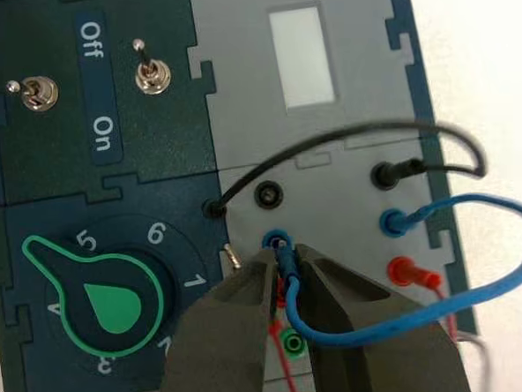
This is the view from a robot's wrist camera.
The estimated width of the empty black socket is 13 mm.
The estimated distance from the box at [334, 177] to the empty black socket at [268, 194] is 33 mm.
Seen from the camera, the box lies at a depth of 178 mm.
